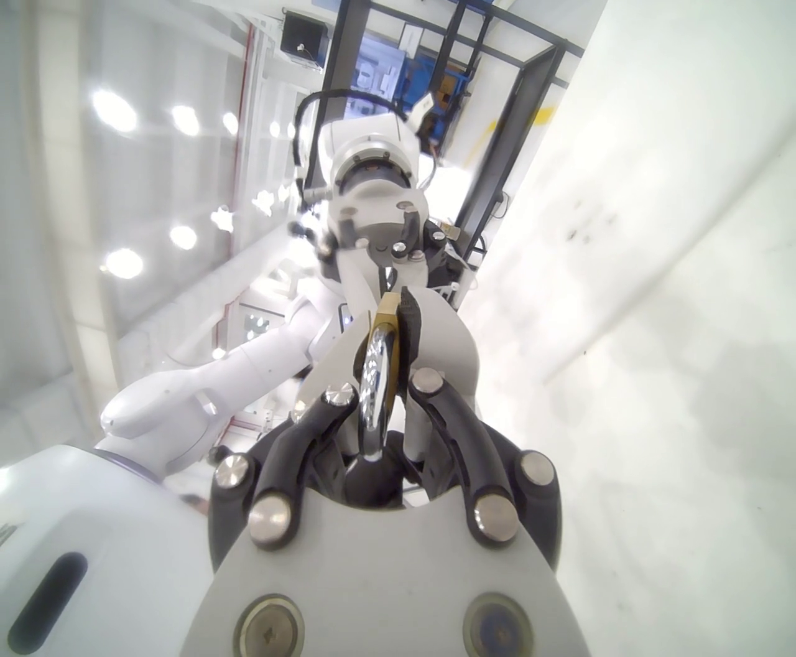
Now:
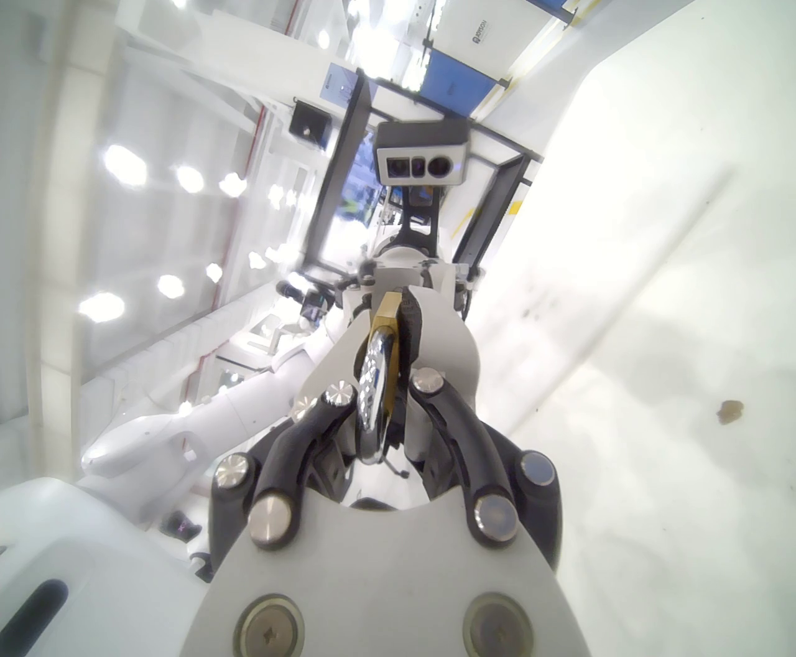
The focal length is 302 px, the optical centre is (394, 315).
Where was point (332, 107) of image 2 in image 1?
[325, 14]
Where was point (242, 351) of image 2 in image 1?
[263, 297]
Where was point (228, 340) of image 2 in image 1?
[248, 287]
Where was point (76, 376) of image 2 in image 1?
[111, 331]
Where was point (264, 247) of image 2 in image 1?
[271, 186]
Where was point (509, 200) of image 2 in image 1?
[538, 106]
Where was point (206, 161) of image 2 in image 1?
[198, 97]
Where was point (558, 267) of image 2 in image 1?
[617, 174]
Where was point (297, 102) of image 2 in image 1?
[287, 13]
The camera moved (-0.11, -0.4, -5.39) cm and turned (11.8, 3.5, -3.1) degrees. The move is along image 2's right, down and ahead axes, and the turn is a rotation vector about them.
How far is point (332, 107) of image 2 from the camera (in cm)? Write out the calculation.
Same point in image 1: (325, 14)
Lens distortion: too large to triangulate
Estimated depth ≈ 354.7 cm
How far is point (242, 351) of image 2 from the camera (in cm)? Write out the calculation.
Same point in image 1: (263, 297)
Lens distortion: small
With the camera's turn undone = (263, 297) rotated by (-11.8, -3.5, 3.1) degrees = (239, 352)
Shift in x = 239 − 242 = -3 px, too small to triangulate
Estimated depth ≈ 549.9 cm
